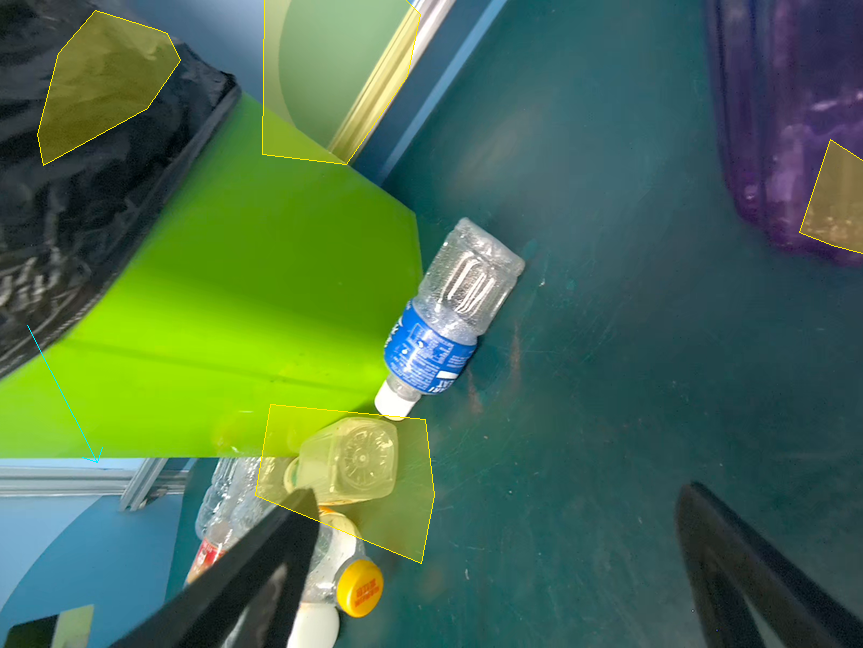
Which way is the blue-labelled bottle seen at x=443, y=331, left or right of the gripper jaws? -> Left
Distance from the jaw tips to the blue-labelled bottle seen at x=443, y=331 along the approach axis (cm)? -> About 16.6 centimetres
